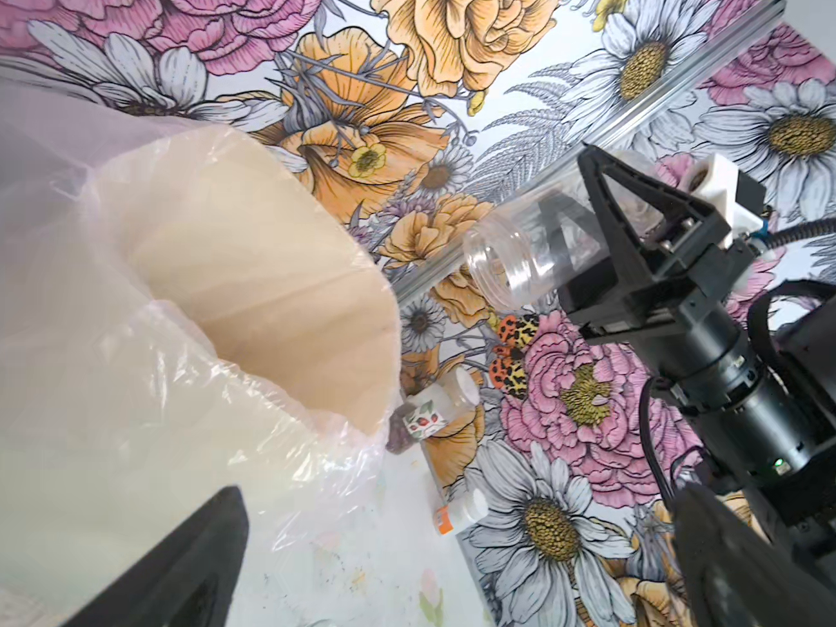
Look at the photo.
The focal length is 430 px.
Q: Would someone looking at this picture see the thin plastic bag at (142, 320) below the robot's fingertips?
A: no
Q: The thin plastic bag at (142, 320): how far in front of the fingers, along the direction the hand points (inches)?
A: 3.7
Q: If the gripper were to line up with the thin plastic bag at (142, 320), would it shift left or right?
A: left
